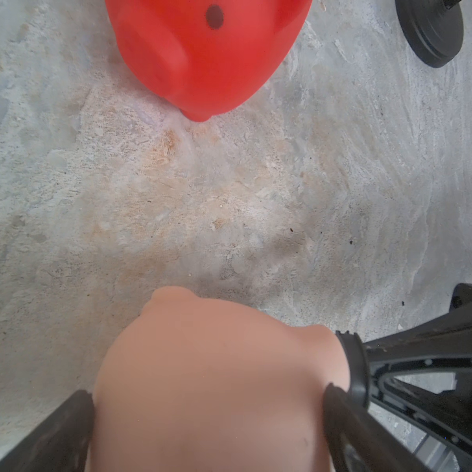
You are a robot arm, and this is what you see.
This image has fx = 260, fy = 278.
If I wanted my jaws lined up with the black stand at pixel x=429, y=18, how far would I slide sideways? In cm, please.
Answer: right: 25.9
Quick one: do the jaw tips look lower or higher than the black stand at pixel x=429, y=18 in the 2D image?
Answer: lower
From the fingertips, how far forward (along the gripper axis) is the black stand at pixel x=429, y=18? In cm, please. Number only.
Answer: 32.6
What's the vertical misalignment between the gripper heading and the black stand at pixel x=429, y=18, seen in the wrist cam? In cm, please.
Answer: up: 17.1
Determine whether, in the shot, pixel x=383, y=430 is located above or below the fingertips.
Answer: below
